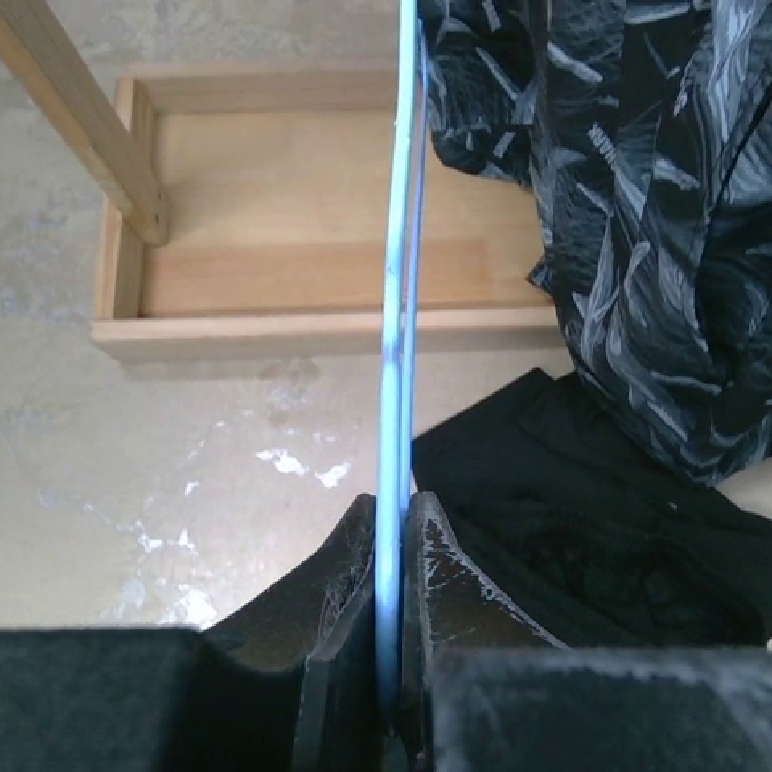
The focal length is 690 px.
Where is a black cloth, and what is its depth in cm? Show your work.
Location: (634, 562)
Endpoints: (442, 423), (764, 641)
Size in the image = √((764 − 442)² + (641 − 423)²) = 389 px
Real size ≈ 27.2 cm
Depth = focal length × real size ÷ size in the image = 690 × 27.2 ÷ 389 = 48.2 cm
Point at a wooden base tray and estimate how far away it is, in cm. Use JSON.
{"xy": [264, 135], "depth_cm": 59.0}
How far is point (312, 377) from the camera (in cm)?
54.0
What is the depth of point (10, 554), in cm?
50.3
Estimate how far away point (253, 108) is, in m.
0.59
